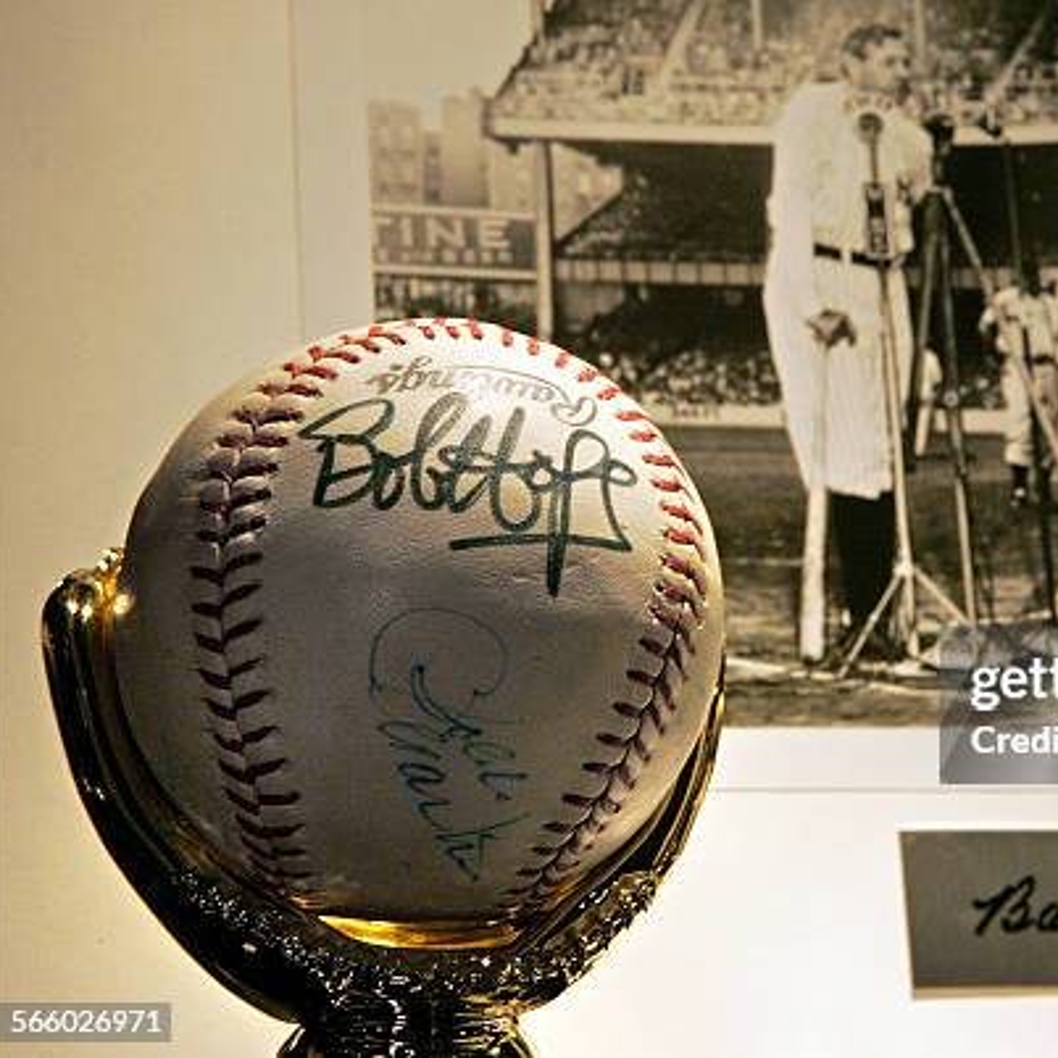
[request] How wide does the autographed baseball at pixel (422, 622) measure in centimetres? Leave out the unit.
[reply] 7.5
[request] How far is the autographed baseball at pixel (422, 622) from me, looking through this camera in centimetres? Leave out the unit.
[reply] 38.0
